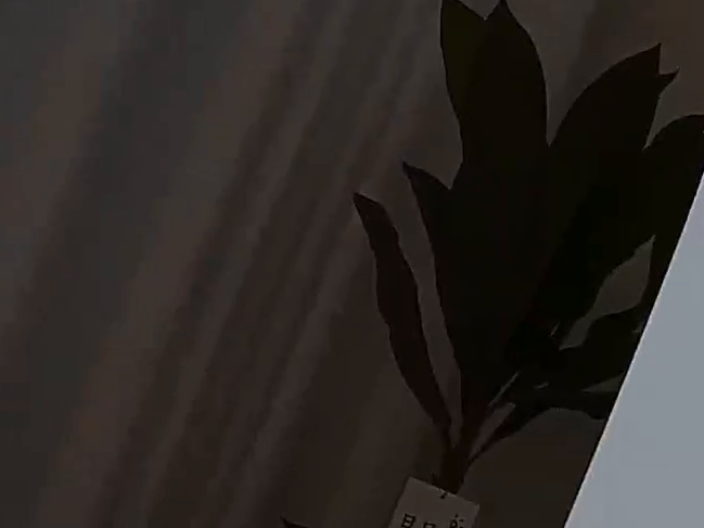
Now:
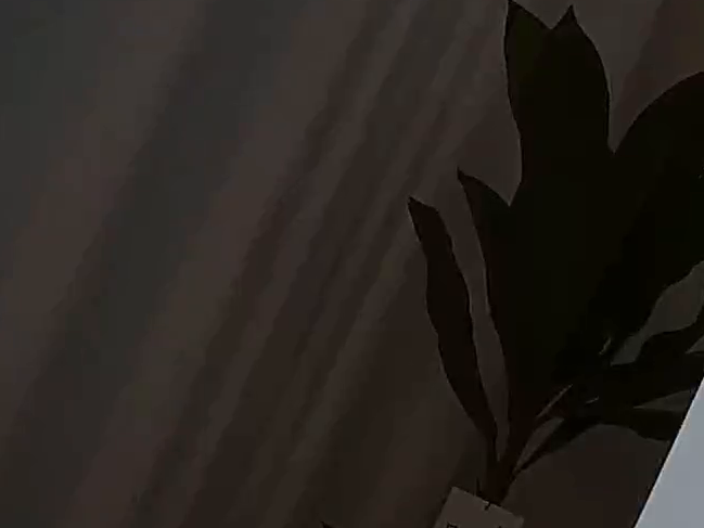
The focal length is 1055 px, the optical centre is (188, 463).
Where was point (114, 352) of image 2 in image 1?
[69, 360]
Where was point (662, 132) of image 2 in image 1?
[595, 118]
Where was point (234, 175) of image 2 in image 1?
[180, 177]
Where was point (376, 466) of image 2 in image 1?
[338, 459]
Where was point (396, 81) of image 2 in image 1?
[338, 77]
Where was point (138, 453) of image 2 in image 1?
[98, 458]
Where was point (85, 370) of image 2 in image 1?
[40, 378]
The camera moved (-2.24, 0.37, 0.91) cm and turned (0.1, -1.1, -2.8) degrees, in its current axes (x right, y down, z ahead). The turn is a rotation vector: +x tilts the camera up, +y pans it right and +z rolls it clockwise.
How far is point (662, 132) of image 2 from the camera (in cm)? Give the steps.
Same point in image 1: (595, 118)
Lens distortion: too large to triangulate
Depth by eye ≈ 94.3 cm
